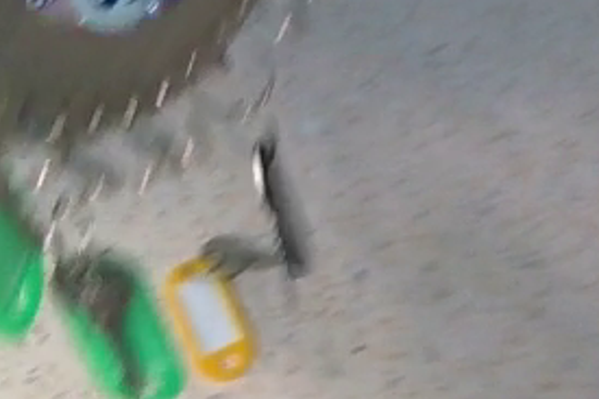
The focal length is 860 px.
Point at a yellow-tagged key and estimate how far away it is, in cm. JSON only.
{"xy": [212, 325], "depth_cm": 30.9}
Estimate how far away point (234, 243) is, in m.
0.329
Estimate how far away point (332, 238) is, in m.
0.334
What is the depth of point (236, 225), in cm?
33.4
